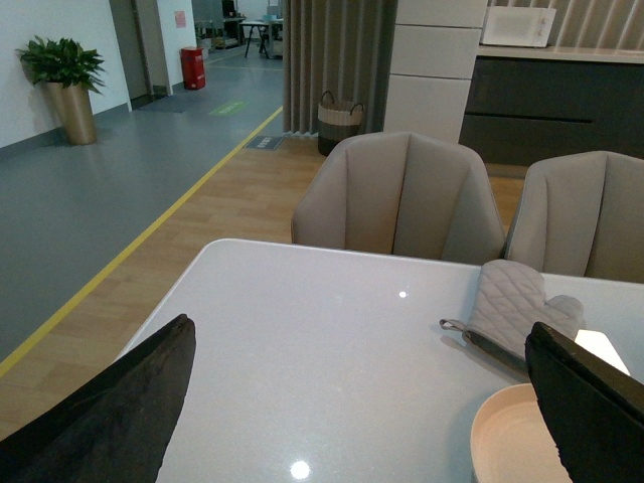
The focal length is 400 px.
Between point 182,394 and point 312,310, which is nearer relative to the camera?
point 182,394

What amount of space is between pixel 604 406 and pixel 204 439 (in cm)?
45.6

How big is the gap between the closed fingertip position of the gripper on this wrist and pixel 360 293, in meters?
0.60

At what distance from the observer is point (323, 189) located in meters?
0.84

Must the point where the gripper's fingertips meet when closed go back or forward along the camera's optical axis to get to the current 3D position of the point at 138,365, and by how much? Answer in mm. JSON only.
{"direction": "back", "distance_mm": 24}

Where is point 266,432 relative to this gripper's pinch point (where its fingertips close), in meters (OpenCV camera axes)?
(-0.072, 0.189, 0.354)

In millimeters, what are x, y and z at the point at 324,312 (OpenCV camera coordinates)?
(5, 105, 648)

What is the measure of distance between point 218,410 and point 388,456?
0.674 ft

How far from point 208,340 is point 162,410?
20.94 inches

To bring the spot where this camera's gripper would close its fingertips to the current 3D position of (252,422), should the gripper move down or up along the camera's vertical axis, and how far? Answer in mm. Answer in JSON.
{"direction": "down", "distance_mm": 183}

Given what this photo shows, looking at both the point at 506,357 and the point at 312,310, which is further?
the point at 312,310

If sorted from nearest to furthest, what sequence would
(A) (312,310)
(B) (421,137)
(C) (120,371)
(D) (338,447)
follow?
1. (C) (120,371)
2. (D) (338,447)
3. (A) (312,310)
4. (B) (421,137)

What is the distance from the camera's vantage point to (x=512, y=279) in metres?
0.68

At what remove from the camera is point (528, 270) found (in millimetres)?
708

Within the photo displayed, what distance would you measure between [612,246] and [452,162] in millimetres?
372

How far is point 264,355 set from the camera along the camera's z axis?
563mm

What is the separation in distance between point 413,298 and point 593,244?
0.45 m

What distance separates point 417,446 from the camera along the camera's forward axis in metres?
0.44

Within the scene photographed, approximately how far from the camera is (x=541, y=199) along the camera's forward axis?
81.2 centimetres

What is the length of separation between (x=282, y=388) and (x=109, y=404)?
0.47 metres

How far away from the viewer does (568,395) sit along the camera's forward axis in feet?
0.28

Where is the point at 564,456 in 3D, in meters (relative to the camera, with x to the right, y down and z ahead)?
(0.053, 0.045, 0.086)

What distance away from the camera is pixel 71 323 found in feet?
5.28

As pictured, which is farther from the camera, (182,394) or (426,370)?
(426,370)

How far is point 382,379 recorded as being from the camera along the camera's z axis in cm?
52.7

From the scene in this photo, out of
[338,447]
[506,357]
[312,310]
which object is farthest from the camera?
[312,310]

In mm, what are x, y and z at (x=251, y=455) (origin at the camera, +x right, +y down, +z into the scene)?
(-76, 225, 431)
